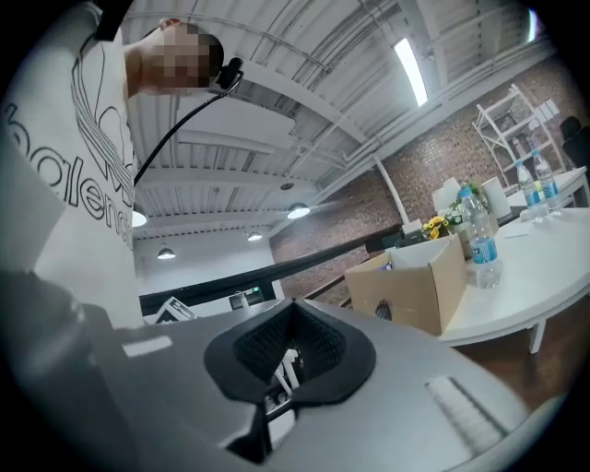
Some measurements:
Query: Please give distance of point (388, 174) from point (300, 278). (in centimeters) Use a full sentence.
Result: As the crow flies, point (388, 174) to point (300, 278) is 397.8cm.
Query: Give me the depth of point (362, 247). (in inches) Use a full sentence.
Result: Point (362, 247) lies at roughly 121.0in from the camera.
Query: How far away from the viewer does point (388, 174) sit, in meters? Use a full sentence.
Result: Point (388, 174) is at a depth of 2.480m.
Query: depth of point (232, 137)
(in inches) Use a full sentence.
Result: From where the picture was taken, point (232, 137) is about 59.5in away.
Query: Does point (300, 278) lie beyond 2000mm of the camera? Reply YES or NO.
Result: YES.
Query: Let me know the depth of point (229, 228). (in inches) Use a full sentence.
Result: The distance between the lens and point (229, 228) is 175.8in.
